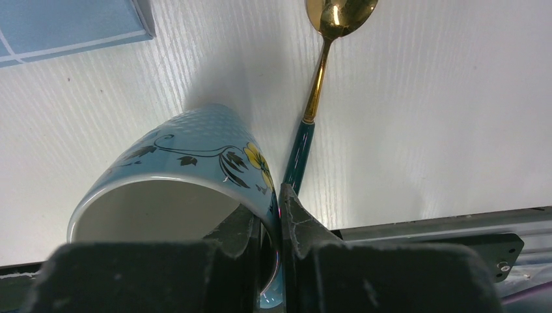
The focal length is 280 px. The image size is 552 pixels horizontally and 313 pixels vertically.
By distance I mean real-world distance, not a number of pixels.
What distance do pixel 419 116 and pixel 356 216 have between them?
106 mm

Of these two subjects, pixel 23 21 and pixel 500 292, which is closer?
pixel 23 21

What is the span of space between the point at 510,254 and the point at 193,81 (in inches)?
13.57

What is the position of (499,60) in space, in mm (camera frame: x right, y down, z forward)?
(148, -64, 184)

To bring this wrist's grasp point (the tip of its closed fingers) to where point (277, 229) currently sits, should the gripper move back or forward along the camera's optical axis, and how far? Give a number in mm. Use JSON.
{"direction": "back", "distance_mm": 63}

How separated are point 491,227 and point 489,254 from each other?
3.7 cm

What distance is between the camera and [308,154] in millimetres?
215

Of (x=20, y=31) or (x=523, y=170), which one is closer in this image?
(x=20, y=31)

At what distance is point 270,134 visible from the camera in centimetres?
21.1

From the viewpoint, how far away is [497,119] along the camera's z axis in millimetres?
207

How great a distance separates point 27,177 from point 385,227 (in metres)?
0.31

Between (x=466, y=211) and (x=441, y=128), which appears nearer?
(x=441, y=128)

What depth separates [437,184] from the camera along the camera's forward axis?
241 millimetres

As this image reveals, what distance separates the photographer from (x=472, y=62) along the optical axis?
7.24 inches

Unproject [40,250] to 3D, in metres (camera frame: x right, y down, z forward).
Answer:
(-0.232, 0.091, 0.276)

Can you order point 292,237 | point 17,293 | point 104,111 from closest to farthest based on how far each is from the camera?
point 292,237 < point 104,111 < point 17,293

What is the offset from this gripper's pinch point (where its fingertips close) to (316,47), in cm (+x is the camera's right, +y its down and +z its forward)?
(2.8, -8.6, 2.8)

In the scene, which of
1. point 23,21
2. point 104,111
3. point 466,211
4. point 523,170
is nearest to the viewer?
point 23,21

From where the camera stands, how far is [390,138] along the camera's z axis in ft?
0.70

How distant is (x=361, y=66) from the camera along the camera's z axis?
0.18m

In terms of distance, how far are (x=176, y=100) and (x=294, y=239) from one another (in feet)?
0.50

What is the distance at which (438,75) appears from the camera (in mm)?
188

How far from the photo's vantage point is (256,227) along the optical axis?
0.09 m

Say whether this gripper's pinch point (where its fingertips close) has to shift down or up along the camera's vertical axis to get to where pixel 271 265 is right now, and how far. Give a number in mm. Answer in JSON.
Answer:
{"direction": "down", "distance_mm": 24}

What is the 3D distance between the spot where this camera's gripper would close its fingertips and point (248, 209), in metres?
0.05

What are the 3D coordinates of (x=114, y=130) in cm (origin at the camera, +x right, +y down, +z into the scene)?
(-11.8, -2.0, 20.6)

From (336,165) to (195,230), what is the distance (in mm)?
123
